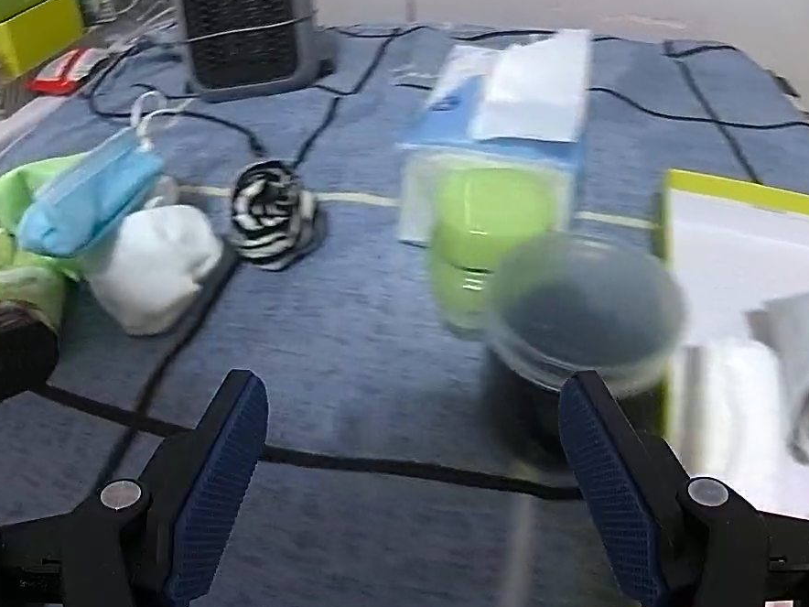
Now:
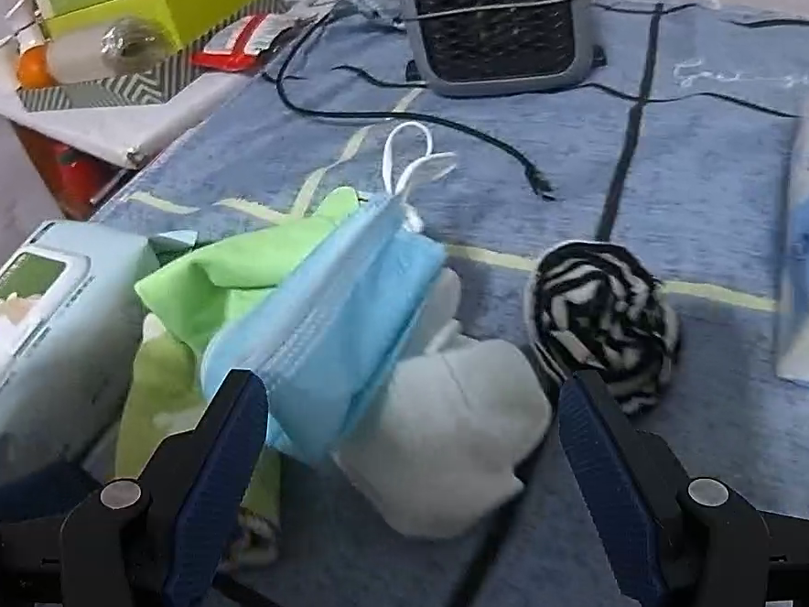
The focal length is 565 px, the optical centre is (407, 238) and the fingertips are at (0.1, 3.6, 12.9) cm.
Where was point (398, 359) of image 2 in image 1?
[127, 213]
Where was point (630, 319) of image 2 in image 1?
[278, 198]
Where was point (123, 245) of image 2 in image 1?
out of view
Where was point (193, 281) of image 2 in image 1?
[18, 184]
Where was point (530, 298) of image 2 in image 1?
[228, 204]
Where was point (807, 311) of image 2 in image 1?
[399, 183]
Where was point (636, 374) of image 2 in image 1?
[280, 229]
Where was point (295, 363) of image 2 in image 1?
[64, 194]
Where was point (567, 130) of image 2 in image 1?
[286, 114]
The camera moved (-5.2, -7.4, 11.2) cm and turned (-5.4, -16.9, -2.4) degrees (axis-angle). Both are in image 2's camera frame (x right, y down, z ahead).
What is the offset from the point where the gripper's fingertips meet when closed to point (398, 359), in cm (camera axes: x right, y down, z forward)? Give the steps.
Same point in image 1: (127, 213)
Lens distortion: large, but it mostly cancels out here
Corrected for the turn = (127, 213) rotated by (5.4, 16.9, 2.4) degrees = (314, 156)
Parallax in y = 156 - 359 = -203 px
Pixels from centre = 156 - 238 = -82 px
Depth = (focal length · move down - pixels from centre · move ahead) / parallax = (565 · (-7.4) - (-82) · 11.2) / (-203) = (-4181 - (-918.4)) / (-203) = -3262.6 / (-203) = 16.1 cm
Right of the camera = (x - centre x) · depth / focal length = (398 - 407) · 16.1 / 565 = -0.3 cm
Down from the camera = (y - centre y) · depth / focal length = (359 - 238) · 16.1 / 565 = 3.4 cm
Offset = (right, down, depth) - fingertips = (-0.3, 3.4, 16.1) - (0.1, 3.6, 12.9) = (-0.4, -0.2, 3.2) cm
Would the fingertips close on that exact spot? no
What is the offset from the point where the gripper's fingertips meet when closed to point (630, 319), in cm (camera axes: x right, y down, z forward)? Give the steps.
Same point in image 1: (278, 198)
Lens distortion: too large to triangulate
Estimated depth ≈ 17.2 cm
Right of the camera ≈ 7.2 cm
Down from the camera ≈ 2.7 cm
Offset = (right, down, depth) - fingertips = (7.2, 2.7, 17.2) - (0.1, 3.6, 12.9) = (7.1, -0.9, 4.3) cm
Would the fingertips close on that exact spot? no
